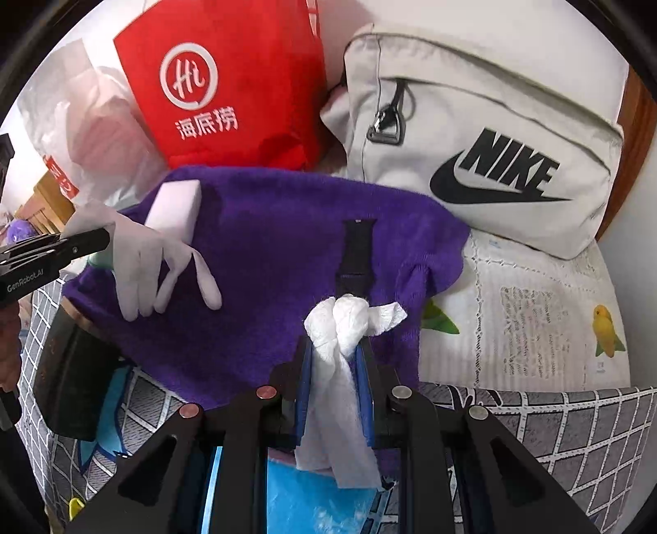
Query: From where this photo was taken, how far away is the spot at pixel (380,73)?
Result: 16.6 centimeters
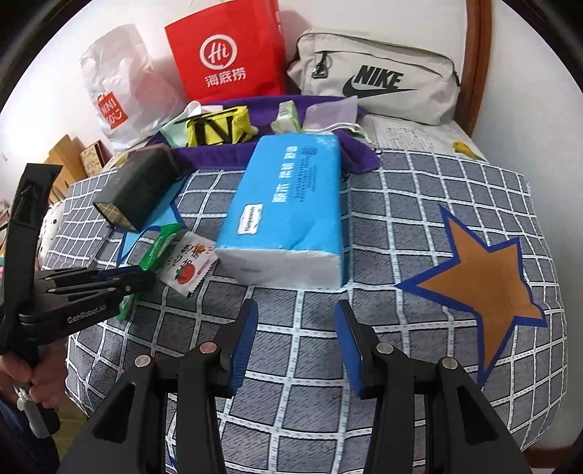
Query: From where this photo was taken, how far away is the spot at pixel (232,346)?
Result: 7.9 centimeters
